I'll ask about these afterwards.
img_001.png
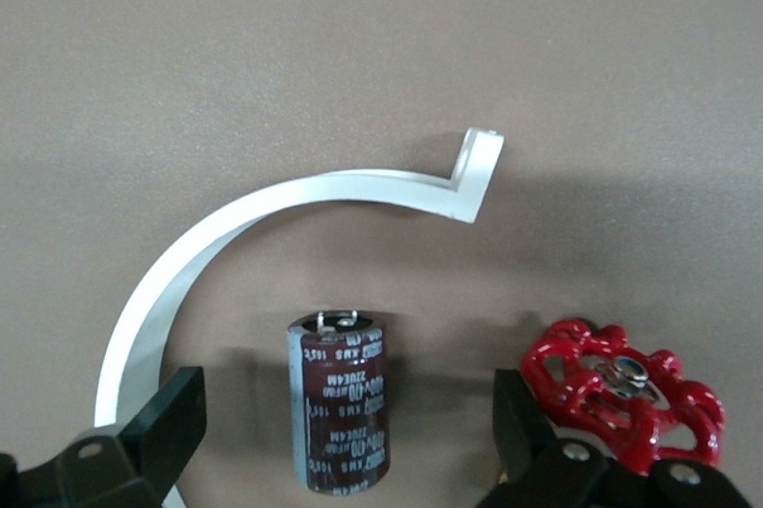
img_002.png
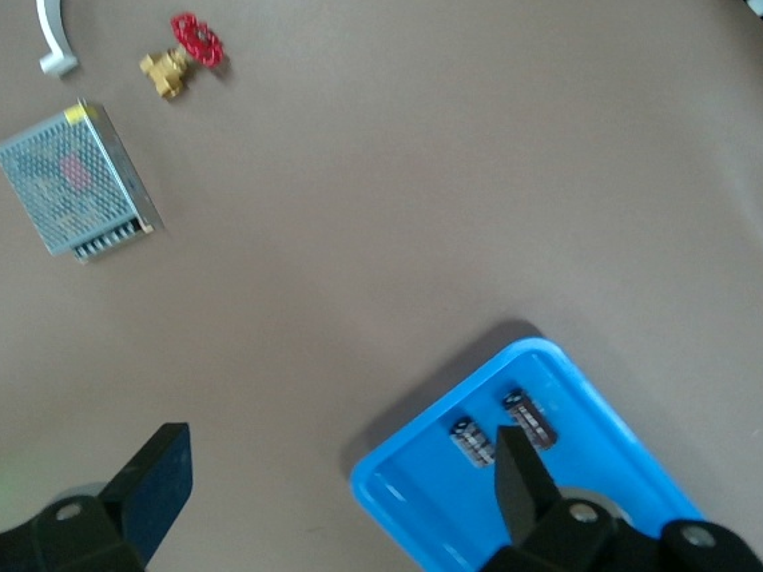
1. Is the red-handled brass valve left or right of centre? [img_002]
left
